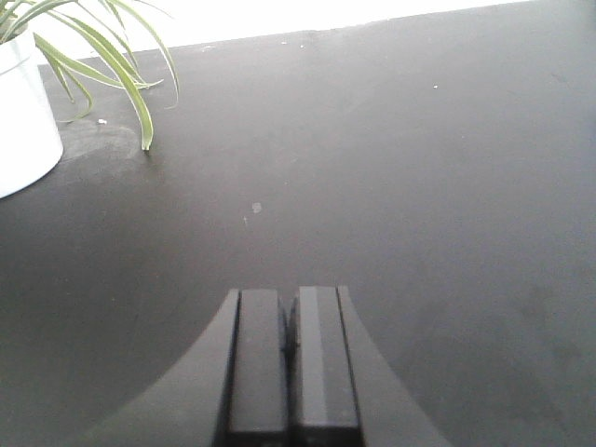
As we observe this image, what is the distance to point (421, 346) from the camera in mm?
250

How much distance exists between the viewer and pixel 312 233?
0.34 m

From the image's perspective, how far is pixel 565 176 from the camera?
13.90 inches

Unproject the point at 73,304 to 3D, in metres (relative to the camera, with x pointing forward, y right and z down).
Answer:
(0.314, -0.148, 0.068)

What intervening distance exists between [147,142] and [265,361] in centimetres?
43.4

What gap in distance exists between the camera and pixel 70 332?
0.29m

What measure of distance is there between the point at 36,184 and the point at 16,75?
10.6 cm

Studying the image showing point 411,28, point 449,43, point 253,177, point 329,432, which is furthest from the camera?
point 411,28

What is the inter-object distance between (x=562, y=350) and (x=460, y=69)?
0.39m

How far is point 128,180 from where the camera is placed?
0.44 metres

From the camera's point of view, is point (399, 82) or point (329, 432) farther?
point (399, 82)

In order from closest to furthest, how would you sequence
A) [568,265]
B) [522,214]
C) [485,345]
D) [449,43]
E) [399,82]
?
[485,345]
[568,265]
[522,214]
[399,82]
[449,43]

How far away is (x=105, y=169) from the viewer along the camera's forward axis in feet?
1.52

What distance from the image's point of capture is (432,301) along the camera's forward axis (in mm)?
274

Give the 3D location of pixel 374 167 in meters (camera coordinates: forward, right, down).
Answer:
(0.400, 0.075, -0.033)

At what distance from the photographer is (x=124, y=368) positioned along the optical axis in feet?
0.87

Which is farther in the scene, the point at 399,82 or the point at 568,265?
the point at 399,82

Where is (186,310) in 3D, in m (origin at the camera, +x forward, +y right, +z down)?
(0.296, -0.066, 0.068)

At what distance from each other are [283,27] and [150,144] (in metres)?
0.38

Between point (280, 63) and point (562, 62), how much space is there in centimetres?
34.8

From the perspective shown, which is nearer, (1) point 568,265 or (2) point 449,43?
(1) point 568,265

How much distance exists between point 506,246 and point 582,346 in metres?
0.08

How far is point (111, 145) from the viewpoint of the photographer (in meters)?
0.51
